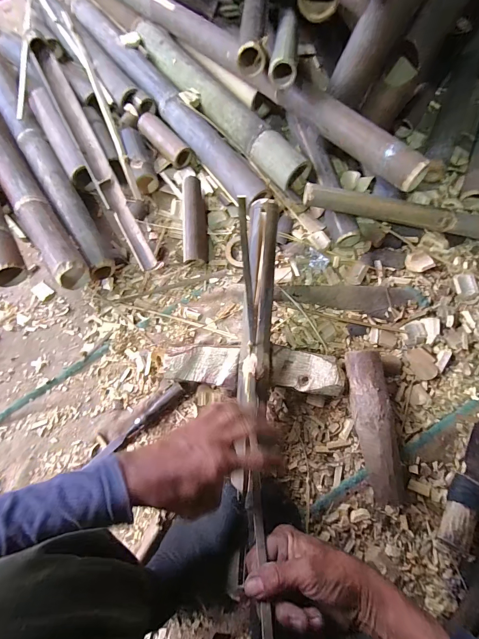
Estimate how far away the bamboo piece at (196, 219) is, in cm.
66.9
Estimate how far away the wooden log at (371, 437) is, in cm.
53.8
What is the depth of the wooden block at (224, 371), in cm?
56.6
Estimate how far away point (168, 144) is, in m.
0.714
